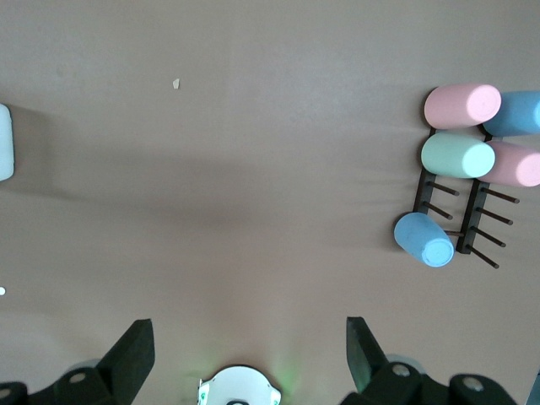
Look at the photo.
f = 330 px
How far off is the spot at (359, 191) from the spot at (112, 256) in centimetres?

52.7 cm.

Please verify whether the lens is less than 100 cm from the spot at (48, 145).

Yes.

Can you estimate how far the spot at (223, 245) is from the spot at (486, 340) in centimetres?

62.7 cm.

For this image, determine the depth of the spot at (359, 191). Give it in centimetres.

64.3 cm.

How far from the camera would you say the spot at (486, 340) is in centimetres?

72.8 cm.

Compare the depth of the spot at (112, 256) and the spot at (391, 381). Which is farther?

The spot at (112, 256).

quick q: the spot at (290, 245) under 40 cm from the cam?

No.

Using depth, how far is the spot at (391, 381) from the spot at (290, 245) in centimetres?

57.6 cm.

